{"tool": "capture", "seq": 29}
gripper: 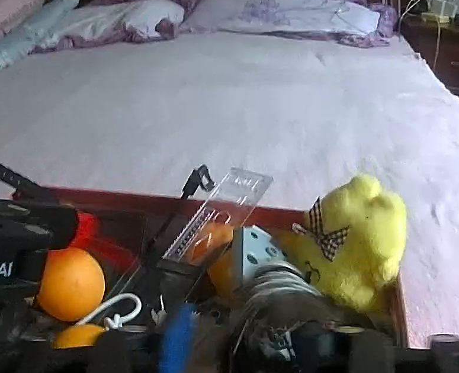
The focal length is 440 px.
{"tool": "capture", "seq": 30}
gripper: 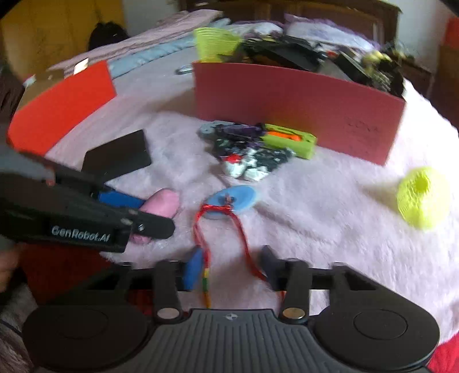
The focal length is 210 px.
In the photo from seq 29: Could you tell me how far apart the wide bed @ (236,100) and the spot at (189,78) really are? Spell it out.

Seven inches.

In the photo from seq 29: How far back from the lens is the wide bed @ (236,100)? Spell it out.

Thirty-one inches.

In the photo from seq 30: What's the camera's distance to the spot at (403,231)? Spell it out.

Six inches.

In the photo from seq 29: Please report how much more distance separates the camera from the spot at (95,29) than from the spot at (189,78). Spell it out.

Twenty inches.

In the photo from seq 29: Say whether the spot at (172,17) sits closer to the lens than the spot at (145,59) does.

Nope.

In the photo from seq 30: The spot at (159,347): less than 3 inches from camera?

Yep.

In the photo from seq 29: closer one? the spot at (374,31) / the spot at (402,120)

The spot at (402,120).

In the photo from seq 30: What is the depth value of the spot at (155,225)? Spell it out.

Six inches.

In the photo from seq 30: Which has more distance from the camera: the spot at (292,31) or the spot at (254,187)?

The spot at (292,31).

